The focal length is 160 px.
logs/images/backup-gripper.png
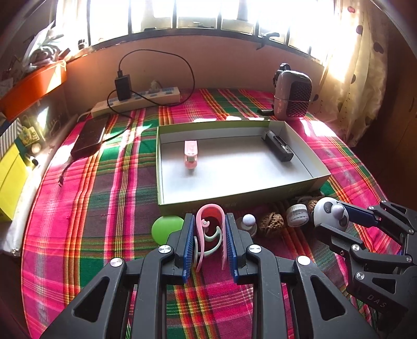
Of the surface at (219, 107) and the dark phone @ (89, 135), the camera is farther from the surface at (219, 107).
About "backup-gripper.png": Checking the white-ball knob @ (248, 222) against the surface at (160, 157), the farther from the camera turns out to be the surface at (160, 157).
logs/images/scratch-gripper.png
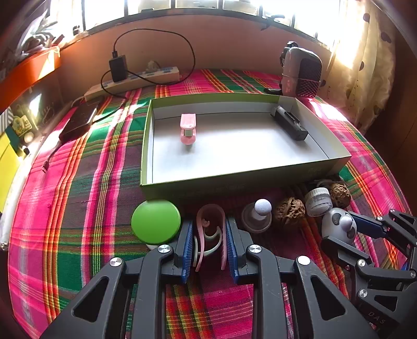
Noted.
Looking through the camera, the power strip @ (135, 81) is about 30.4 centimetres away.
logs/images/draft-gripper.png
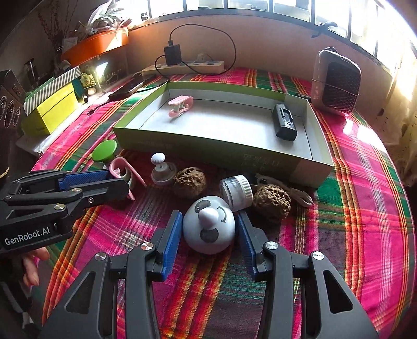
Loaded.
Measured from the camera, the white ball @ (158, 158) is 13.1 centimetres away.
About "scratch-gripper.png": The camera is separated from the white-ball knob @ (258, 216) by 11.2 centimetres.
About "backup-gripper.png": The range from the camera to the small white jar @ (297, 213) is 15.9 centimetres.
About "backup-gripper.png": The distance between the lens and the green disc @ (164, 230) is 13.3 centimetres.
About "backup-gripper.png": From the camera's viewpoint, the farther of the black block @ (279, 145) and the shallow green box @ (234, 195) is the black block.
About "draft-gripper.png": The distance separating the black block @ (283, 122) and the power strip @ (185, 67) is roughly 35.0 centimetres.
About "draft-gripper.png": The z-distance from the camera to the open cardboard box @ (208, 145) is 14.3 centimetres.
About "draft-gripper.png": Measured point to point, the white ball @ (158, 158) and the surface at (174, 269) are 9.0 centimetres apart.
